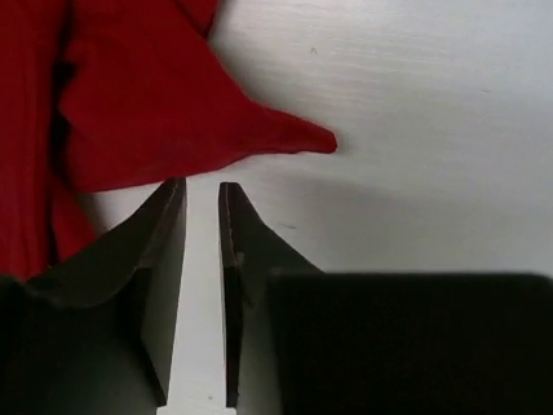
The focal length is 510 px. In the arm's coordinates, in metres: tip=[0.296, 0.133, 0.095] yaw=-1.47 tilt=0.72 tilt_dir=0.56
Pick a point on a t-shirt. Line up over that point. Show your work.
T-shirt: pixel (234, 132)
Going straight down, the gripper lands at: (256, 150)
Offset right in the image ≈ -0.007 m
Offset up in the image ≈ 0.008 m
Image right, in the arm's axes = (cos(yaw), sin(yaw)) = (cos(-1.47), sin(-1.47)) = (0.101, -0.995)
Image up, in the arm's axes = (-sin(yaw), cos(yaw)) = (0.995, 0.101)
Move = offset right · image right + offset up · image up = -0.007 · (0.101, -0.995) + 0.008 · (0.995, 0.101) = (0.007, 0.008) m
Target = tip + move = (0.296, 0.133) + (0.007, 0.008) = (0.303, 0.141) m
Distance to move = √(0.007² + 0.008²) = 0.011 m
Lined up before the move (within 0.02 m)? 0.011 < 0.02, so yes
